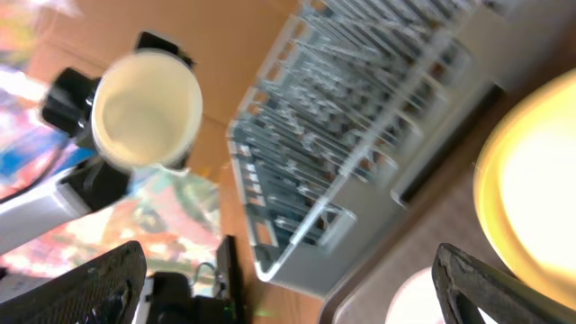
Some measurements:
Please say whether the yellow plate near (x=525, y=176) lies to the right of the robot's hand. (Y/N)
Y.
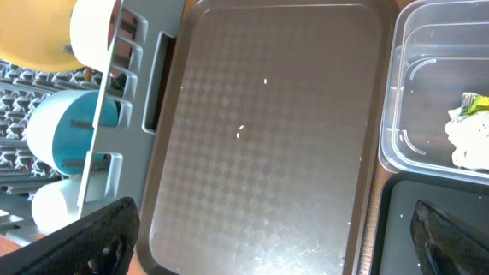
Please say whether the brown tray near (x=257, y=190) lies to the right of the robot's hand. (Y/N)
N.
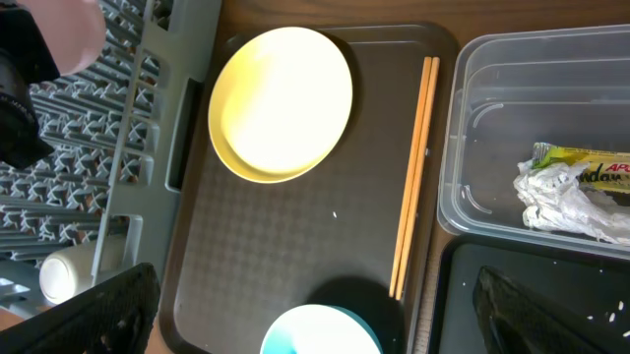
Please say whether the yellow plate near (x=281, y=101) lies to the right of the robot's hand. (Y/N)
N.
